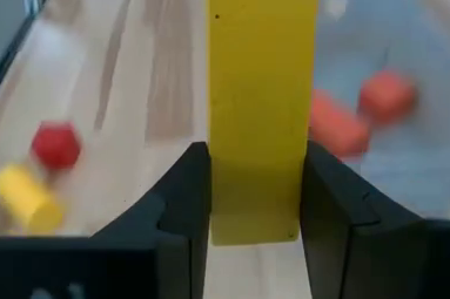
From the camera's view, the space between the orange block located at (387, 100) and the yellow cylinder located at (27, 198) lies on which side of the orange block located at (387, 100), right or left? left
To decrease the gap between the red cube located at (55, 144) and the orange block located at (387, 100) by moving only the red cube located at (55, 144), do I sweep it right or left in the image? right
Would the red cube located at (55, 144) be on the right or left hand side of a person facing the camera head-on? right
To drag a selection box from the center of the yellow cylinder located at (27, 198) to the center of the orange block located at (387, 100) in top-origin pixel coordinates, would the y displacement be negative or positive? negative
